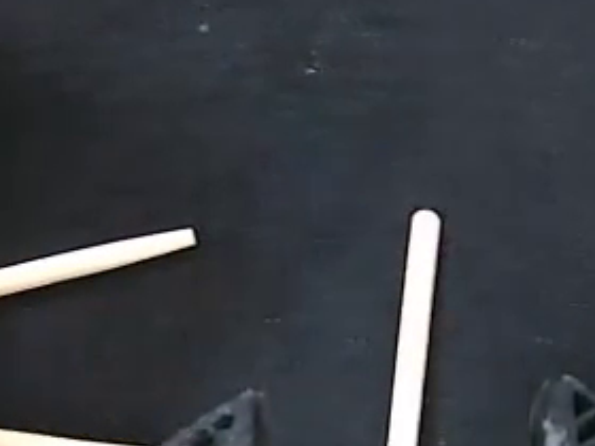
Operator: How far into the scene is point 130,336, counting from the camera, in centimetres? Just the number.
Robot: 20.6
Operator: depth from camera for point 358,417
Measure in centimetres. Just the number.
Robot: 19.6
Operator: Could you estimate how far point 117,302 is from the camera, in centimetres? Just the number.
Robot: 20.9
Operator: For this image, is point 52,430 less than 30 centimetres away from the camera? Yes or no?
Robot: Yes
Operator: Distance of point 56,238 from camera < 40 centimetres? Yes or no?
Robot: Yes
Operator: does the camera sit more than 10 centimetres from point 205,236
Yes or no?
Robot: Yes
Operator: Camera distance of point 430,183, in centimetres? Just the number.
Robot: 21.3
